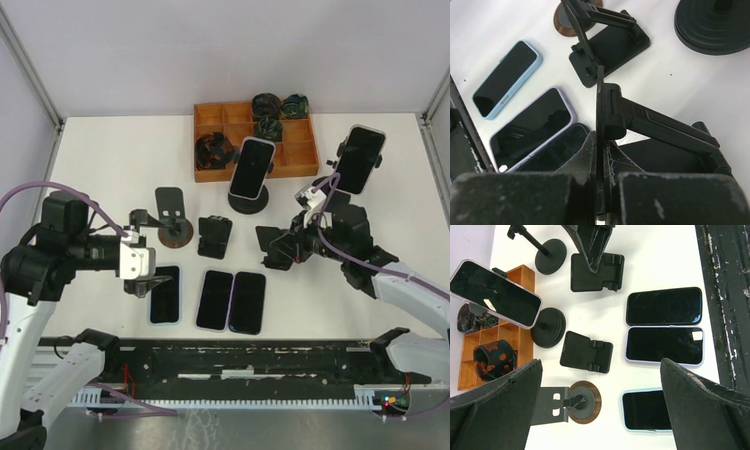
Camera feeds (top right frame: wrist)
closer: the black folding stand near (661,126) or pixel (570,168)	Pixel (570,168)
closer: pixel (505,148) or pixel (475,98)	Pixel (505,148)
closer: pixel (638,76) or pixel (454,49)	Pixel (638,76)
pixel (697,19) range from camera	25 centimetres
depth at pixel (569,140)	28 centimetres
